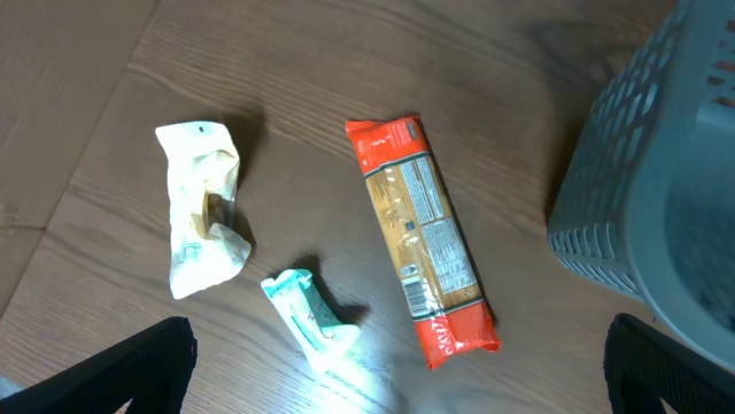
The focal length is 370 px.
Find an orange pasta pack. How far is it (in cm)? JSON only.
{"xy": [424, 235], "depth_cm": 43.4}
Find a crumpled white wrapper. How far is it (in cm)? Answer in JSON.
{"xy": [202, 207], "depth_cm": 45.0}
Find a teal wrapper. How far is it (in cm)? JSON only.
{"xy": [307, 316], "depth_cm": 42.2}
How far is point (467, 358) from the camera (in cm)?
44.5
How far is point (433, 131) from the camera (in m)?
0.483
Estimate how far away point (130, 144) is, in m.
0.526
